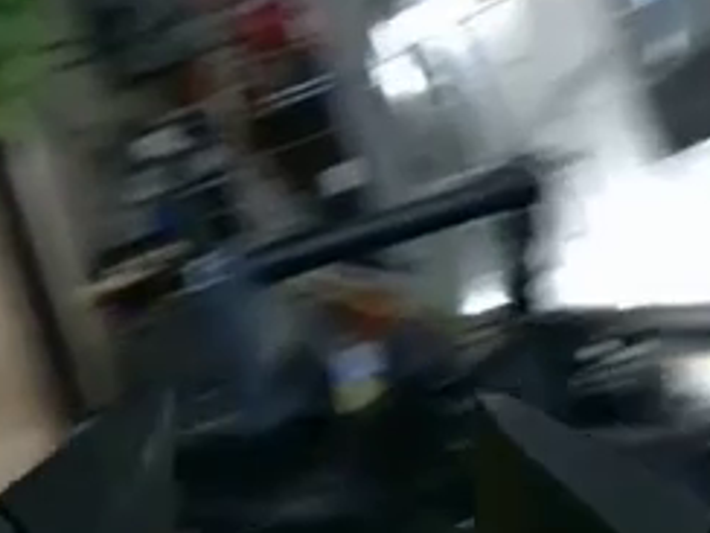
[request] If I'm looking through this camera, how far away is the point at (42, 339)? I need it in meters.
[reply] Approx. 0.530 m
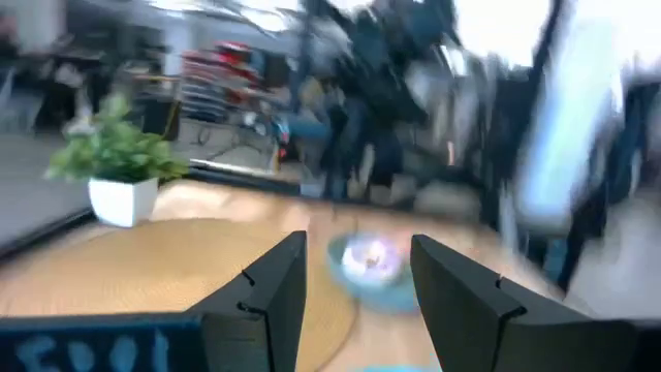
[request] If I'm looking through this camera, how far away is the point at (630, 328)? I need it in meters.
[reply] Approx. 0.039 m
